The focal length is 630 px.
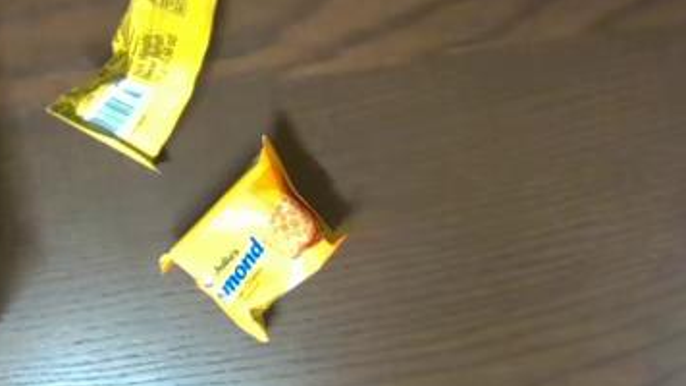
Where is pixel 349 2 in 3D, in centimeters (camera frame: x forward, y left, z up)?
(29.5, -0.2, 8.6)

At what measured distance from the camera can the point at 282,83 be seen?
0.29 meters

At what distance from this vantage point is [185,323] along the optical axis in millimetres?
296

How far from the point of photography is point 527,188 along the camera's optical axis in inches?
12.06

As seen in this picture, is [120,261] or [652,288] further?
[652,288]

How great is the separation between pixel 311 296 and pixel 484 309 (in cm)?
8.4

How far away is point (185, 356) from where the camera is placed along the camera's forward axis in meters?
0.30

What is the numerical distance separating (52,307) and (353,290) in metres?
0.15

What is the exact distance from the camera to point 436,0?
299 millimetres

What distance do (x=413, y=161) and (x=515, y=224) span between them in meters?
0.06

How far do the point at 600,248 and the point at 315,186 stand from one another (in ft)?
0.46

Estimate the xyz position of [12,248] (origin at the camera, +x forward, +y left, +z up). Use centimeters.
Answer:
(28.8, 16.0, -2.6)

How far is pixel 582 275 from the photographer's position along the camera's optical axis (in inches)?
12.22

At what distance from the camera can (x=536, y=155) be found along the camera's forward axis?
306 millimetres

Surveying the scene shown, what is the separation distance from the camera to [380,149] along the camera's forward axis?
0.984 ft

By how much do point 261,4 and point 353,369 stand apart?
0.585 feet

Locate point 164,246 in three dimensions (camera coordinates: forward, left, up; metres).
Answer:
(0.294, 0.086, -0.025)

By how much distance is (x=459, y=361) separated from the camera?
30.8cm

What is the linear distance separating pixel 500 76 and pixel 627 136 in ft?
0.22

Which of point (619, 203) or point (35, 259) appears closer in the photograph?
point (35, 259)
